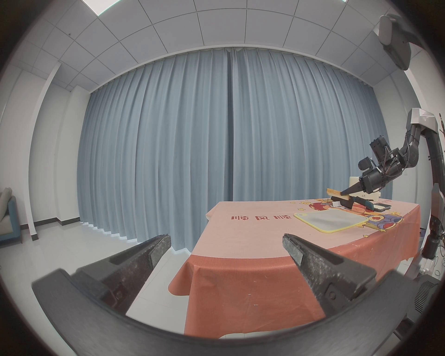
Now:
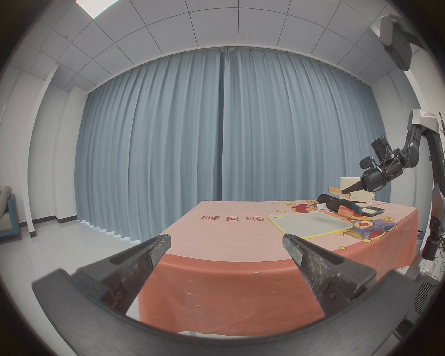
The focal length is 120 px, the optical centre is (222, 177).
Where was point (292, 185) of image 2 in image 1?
[300, 184]
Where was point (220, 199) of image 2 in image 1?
[231, 199]
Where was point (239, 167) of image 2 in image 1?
[250, 168]
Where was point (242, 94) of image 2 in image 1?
[251, 95]
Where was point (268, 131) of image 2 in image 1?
[277, 131]
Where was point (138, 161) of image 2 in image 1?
[145, 161]
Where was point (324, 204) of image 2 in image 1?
[338, 202]
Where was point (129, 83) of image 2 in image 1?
[133, 82]
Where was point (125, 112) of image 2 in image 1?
[131, 112]
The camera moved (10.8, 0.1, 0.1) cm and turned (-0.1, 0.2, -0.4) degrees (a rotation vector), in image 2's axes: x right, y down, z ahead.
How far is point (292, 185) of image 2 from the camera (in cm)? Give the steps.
Match in image 1: (300, 184)
Lens distortion: too large to triangulate
Estimated depth ≈ 119.1 cm
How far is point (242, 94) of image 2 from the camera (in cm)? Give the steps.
Match in image 1: (251, 95)
Lens distortion: too large to triangulate
Estimated depth ≈ 121.8 cm
